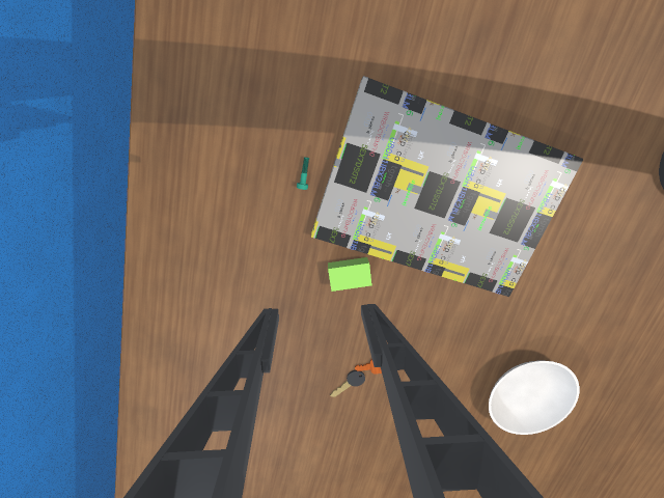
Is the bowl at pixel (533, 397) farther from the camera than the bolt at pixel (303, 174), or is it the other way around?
bowl

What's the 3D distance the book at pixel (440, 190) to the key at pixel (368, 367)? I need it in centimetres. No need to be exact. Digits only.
23

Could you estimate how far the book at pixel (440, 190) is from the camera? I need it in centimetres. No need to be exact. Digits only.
36

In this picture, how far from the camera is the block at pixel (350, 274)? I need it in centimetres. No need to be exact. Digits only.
38

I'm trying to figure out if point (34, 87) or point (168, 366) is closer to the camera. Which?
point (168, 366)

